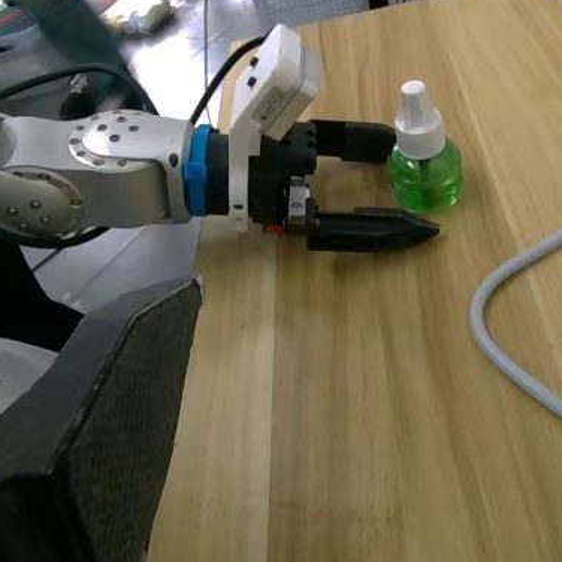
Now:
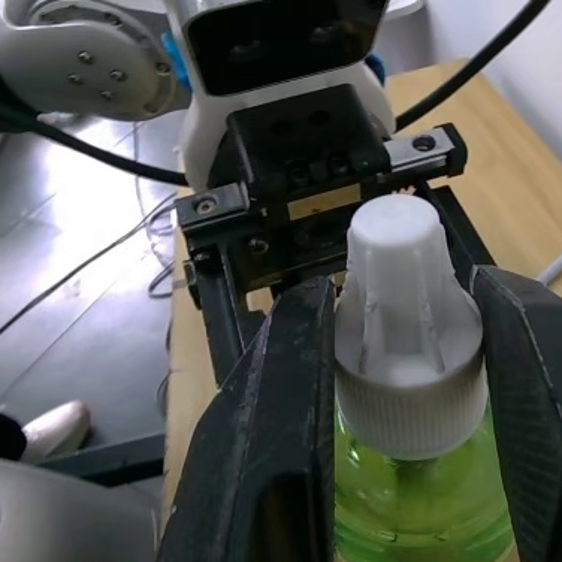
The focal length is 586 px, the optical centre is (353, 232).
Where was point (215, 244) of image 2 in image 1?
moved
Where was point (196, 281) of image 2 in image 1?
moved
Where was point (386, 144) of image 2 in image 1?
moved
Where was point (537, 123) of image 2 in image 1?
out of view
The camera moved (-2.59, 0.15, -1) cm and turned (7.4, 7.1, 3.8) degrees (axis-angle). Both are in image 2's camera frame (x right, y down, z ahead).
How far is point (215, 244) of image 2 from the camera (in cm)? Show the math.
Match in image 1: it moved, so can't triangulate
Depth ≈ 14.7 cm
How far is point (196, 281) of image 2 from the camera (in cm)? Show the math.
Match in image 1: it moved, so can't triangulate
Depth ≈ 15.0 cm
